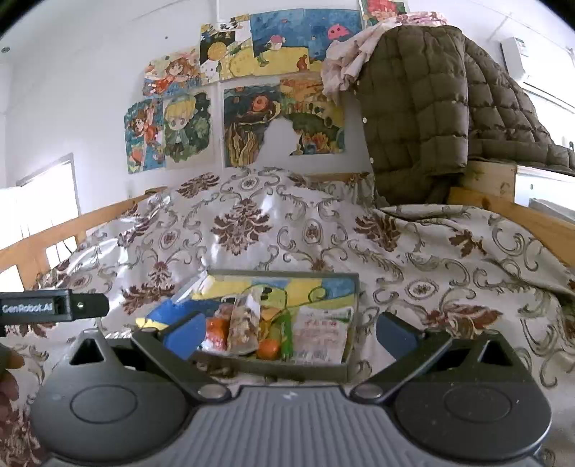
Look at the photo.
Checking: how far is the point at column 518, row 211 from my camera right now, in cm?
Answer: 33.7 centimeters
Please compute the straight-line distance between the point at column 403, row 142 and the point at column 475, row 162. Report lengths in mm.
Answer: 245 millimeters
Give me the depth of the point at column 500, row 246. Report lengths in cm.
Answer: 33.9 centimeters
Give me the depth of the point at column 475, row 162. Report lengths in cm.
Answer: 48.9 centimeters
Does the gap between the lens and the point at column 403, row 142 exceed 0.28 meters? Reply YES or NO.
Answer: YES
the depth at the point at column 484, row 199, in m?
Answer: 0.440 meters
